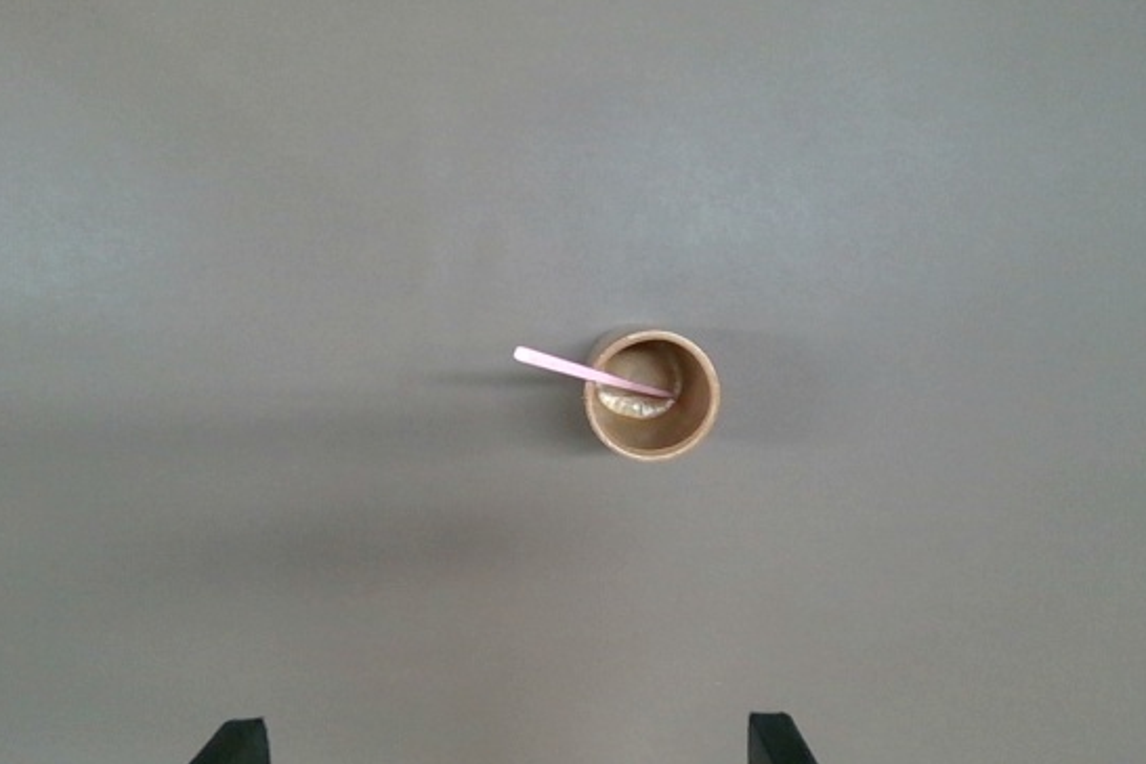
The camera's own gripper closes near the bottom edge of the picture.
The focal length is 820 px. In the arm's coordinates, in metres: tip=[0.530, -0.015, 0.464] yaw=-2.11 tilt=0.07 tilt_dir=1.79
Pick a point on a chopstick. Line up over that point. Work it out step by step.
Chopstick: pixel (592, 372)
Where the gripper would land: (573, 412)
Offset right in the image ≈ 0.016 m
Offset up in the image ≈ 0.042 m
Image right, in the arm's axes = (cos(yaw), sin(yaw)) = (cos(-2.11), sin(-2.11)) = (-0.513, -0.858)
Image up, in the arm's axes = (-sin(yaw), cos(yaw)) = (0.858, -0.513)
Move = offset right * image right + offset up * image up = 0.016 * (-0.513, -0.858) + 0.042 * (0.858, -0.513) = (0.028, -0.035) m
Target = tip + move = (0.530, -0.015) + (0.028, -0.035) = (0.558, -0.050) m
Distance to move = sqrt(0.028^2 + (-0.035)^2) = 0.045 m
Lined up before moving (within 0.02 m)? 0.045 >= 0.02, so no
